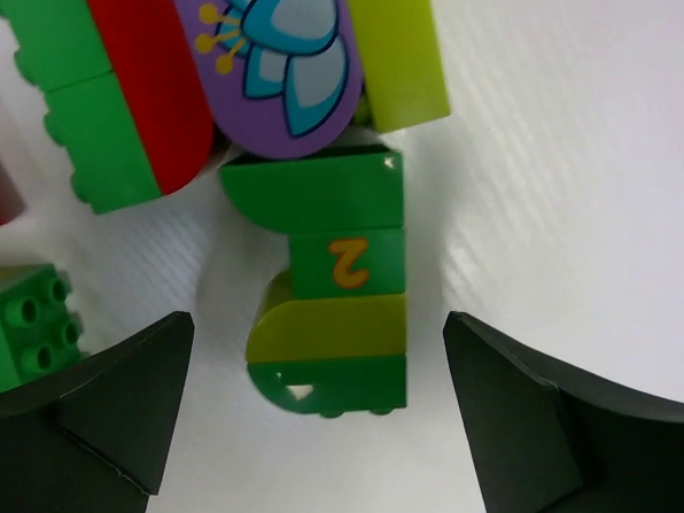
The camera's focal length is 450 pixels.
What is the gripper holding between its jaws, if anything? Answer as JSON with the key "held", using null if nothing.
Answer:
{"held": null}
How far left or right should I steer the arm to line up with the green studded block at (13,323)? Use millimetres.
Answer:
left: 88 mm
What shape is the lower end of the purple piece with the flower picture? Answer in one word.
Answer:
Rounded
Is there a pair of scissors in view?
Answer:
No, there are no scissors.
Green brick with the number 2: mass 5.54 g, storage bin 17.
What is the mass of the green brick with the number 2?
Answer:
The green brick with the number 2 has a mass of 5.54 g.
